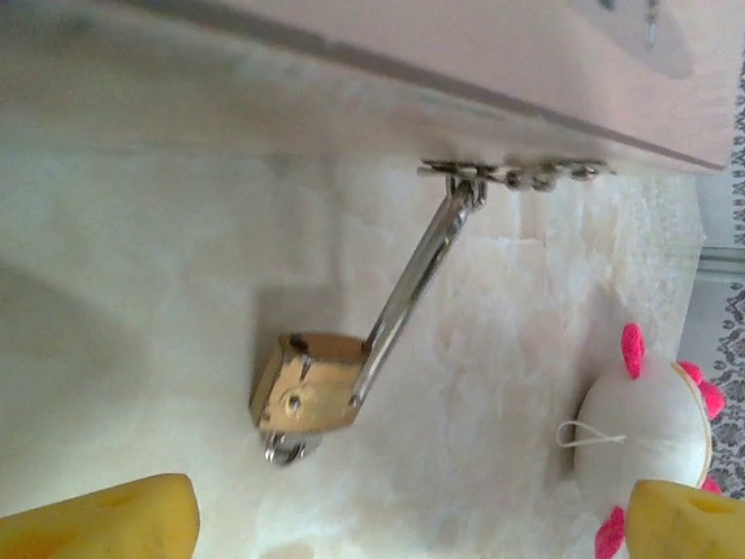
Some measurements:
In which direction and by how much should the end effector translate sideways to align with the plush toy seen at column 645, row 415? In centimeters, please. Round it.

right by 14 centimeters

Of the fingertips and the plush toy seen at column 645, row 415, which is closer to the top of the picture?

the plush toy seen at column 645, row 415

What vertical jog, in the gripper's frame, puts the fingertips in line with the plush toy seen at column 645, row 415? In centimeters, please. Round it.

down by 12 centimeters

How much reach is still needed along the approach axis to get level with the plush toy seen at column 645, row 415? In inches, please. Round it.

7 inches

